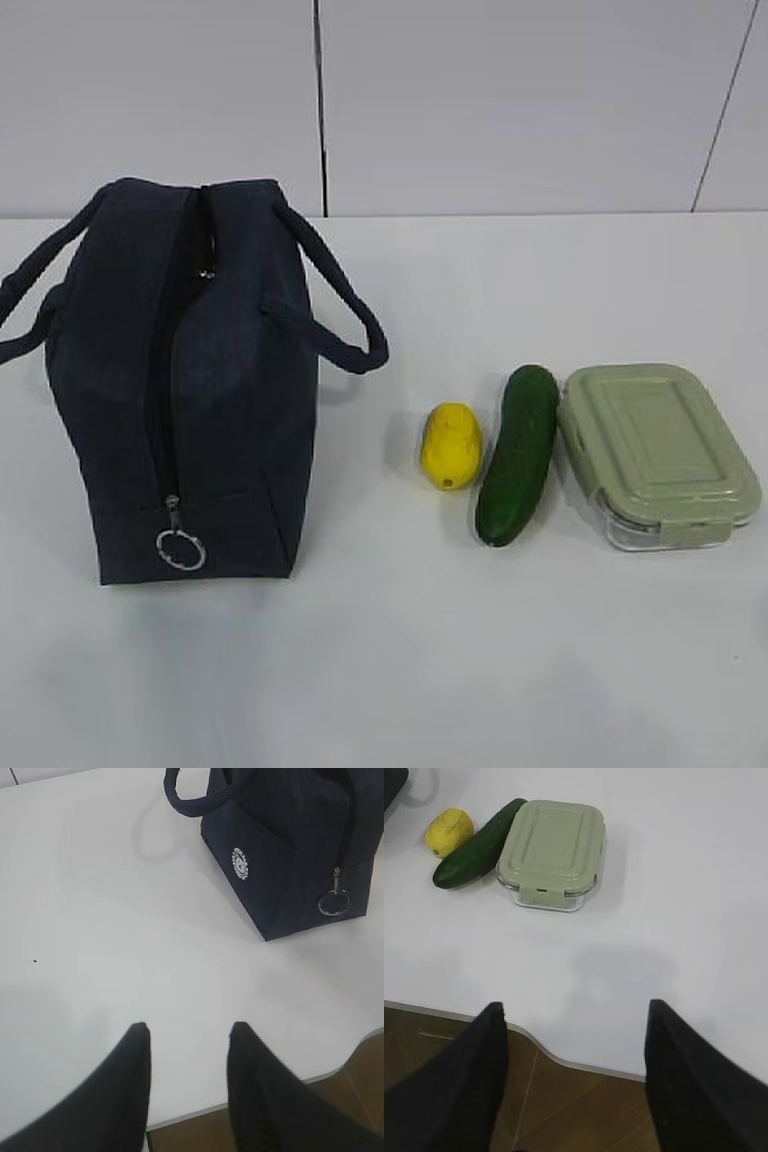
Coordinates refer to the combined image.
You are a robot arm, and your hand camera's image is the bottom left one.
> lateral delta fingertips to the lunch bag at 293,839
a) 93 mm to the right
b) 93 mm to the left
a)
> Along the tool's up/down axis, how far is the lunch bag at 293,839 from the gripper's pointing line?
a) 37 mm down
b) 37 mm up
b)
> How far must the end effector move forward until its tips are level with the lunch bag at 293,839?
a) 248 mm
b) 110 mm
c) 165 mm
a)
